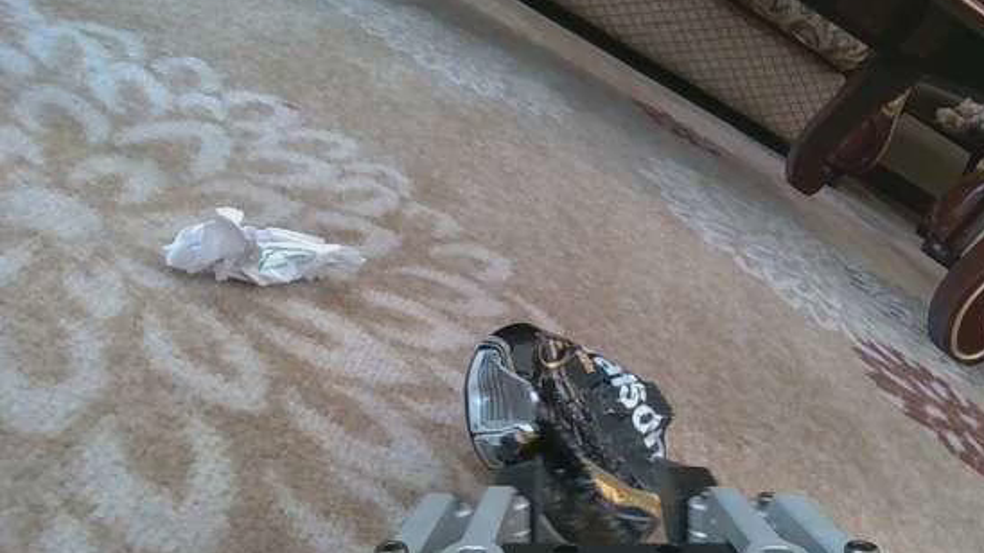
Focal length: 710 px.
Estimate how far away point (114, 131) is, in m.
0.316
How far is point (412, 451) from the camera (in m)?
0.245
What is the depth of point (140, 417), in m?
0.199
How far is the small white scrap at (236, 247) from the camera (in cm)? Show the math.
True size ≈ 6.3 cm
Edge pixels: (181, 232), (334, 274)
Size in the image = √((334 − 181)² + (274 − 232)²) = 159 px
Depth = focal length × true size ÷ size in the image = 710 × 6.3 ÷ 159 = 28.1 cm
